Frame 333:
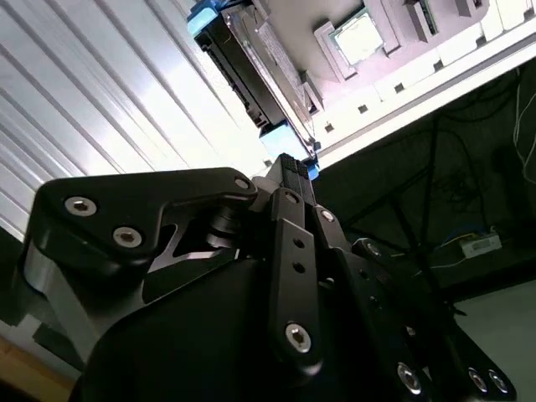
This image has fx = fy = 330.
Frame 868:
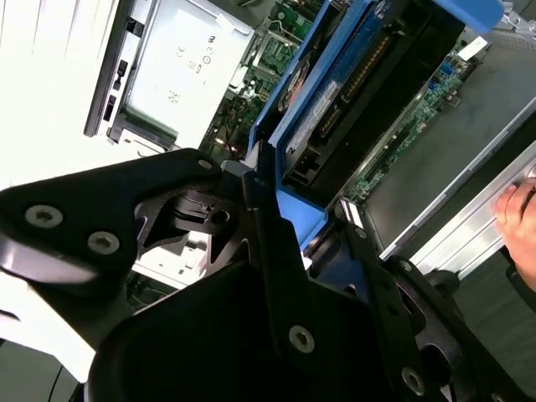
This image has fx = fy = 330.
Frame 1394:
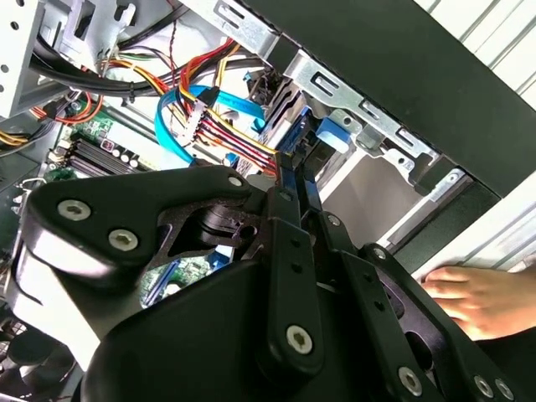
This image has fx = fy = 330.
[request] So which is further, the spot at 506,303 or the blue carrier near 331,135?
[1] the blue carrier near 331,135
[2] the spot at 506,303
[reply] [2] the spot at 506,303
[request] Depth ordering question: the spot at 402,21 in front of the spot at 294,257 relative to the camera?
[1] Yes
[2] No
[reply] [2] No
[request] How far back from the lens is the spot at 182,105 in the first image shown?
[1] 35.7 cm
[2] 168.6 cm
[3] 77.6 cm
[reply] [1] 35.7 cm
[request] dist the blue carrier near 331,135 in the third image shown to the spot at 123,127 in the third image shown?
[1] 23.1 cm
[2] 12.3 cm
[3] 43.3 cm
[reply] [1] 23.1 cm
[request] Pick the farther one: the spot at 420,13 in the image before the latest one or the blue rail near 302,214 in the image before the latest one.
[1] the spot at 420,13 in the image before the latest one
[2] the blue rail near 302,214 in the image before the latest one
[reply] [2] the blue rail near 302,214 in the image before the latest one
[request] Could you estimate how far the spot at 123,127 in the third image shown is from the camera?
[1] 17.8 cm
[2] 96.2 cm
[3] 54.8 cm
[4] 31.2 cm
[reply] [4] 31.2 cm
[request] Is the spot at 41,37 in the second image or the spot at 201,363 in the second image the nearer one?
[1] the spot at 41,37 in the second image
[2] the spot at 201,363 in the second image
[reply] [2] the spot at 201,363 in the second image
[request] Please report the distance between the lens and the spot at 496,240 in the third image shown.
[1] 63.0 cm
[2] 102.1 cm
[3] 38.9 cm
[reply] [3] 38.9 cm
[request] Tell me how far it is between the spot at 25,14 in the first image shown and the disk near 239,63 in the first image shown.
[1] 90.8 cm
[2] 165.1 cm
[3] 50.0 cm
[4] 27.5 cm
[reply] [4] 27.5 cm
